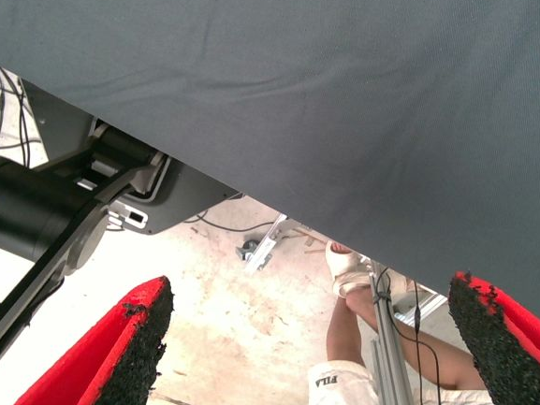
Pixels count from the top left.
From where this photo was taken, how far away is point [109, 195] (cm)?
68.6
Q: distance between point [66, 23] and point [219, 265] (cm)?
138.8
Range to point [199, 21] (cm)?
23.4
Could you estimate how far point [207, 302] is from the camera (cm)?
169.0
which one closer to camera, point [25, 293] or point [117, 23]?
point [117, 23]
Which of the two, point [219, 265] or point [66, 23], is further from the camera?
point [219, 265]
